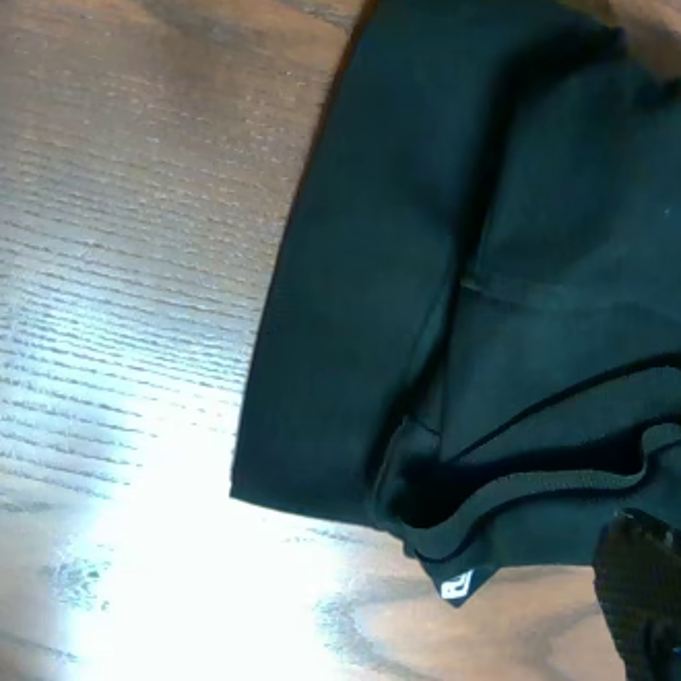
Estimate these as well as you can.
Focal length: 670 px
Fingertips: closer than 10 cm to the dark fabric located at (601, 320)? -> no
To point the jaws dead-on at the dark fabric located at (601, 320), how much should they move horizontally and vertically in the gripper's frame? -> 12.3 cm right / 4.4 cm down
